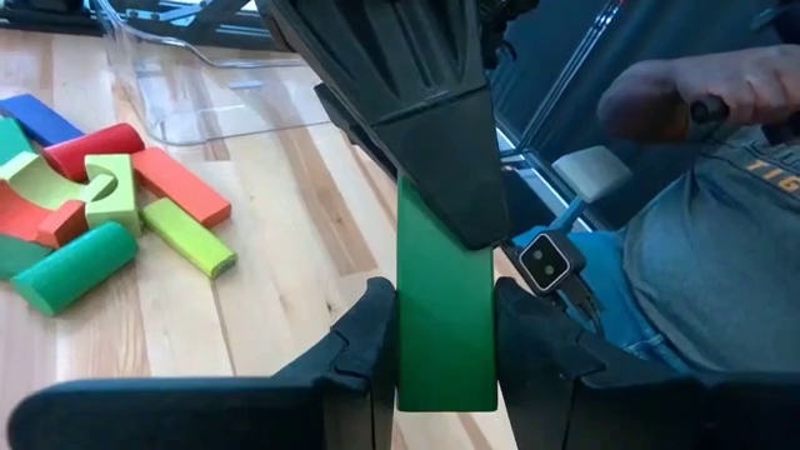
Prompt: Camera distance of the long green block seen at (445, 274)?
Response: 3.8 in

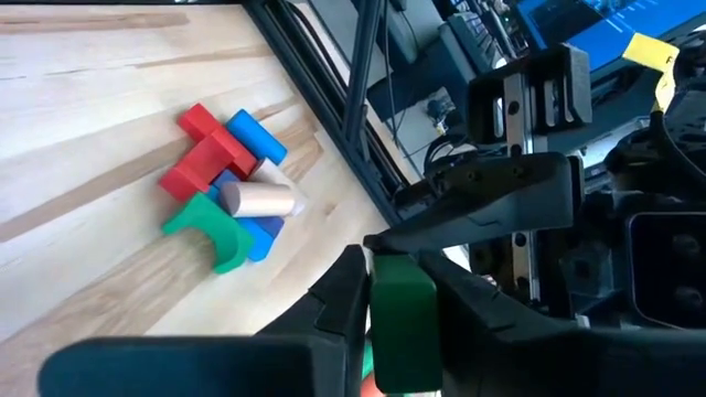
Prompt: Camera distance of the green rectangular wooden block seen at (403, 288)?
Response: 3.0 in

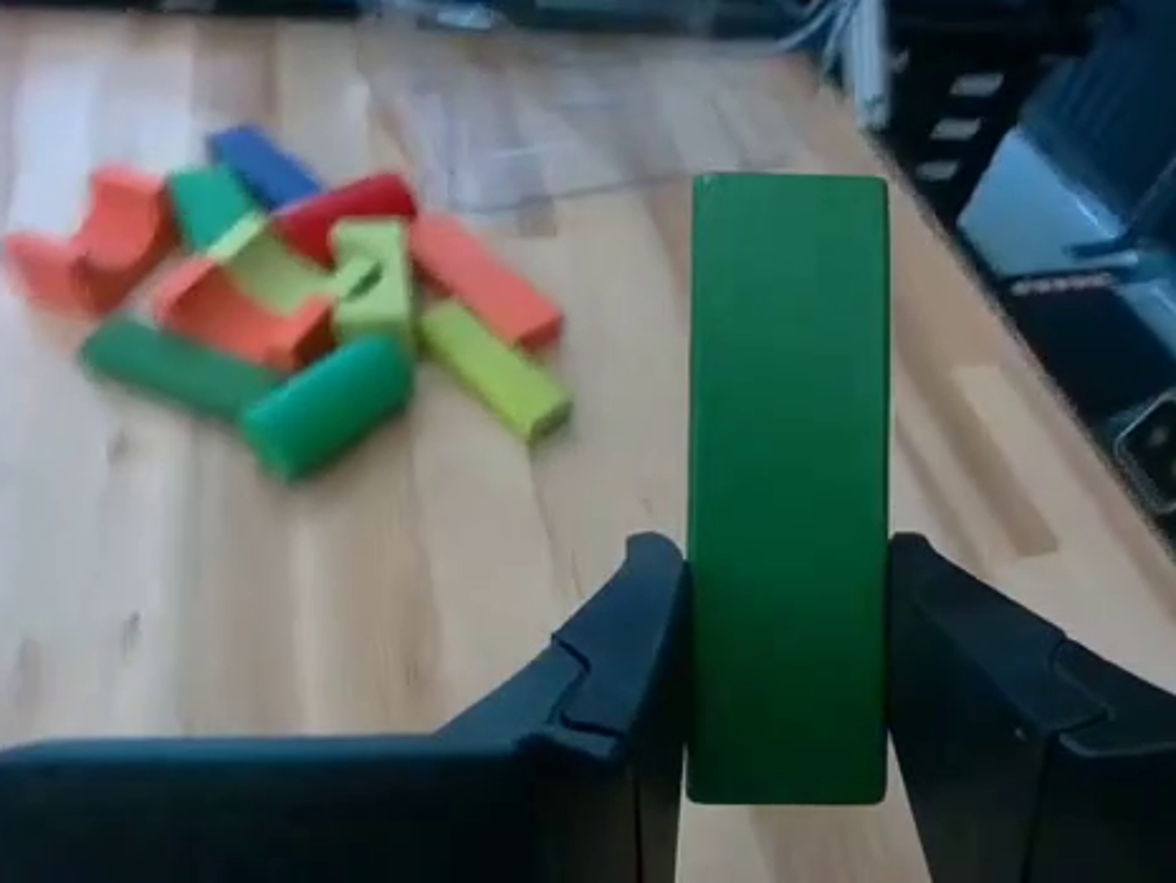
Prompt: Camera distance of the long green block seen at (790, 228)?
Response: 3.8 in

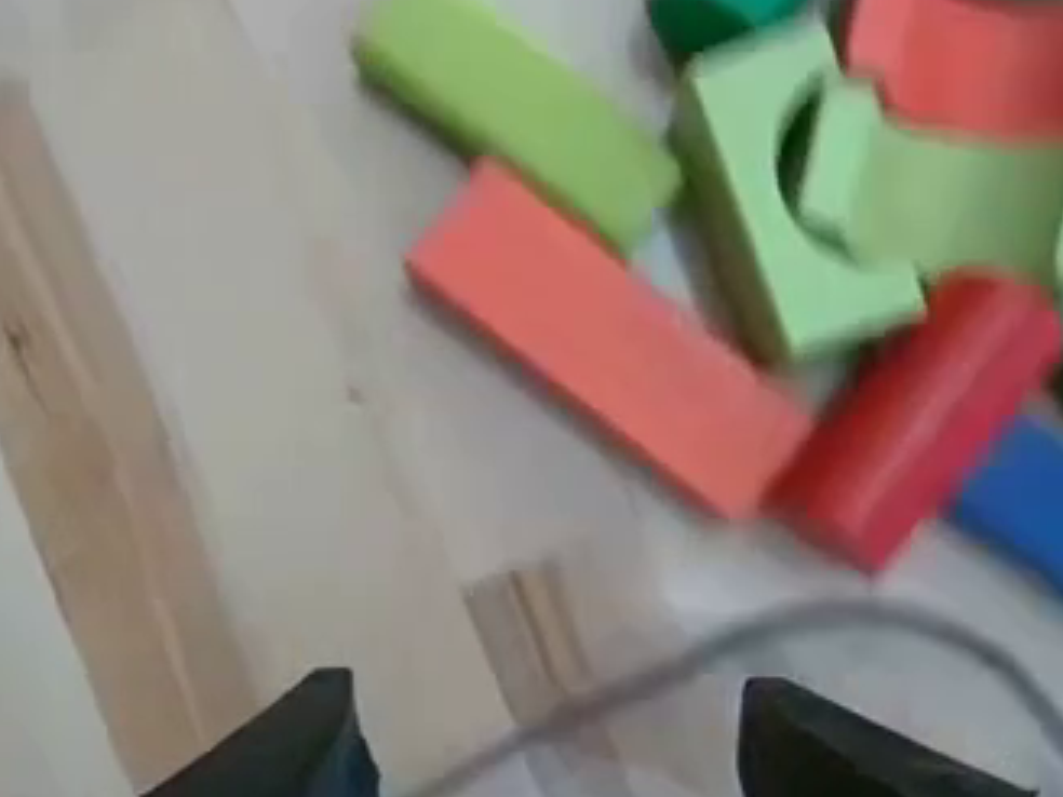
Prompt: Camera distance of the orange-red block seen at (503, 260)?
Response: 8.7 in

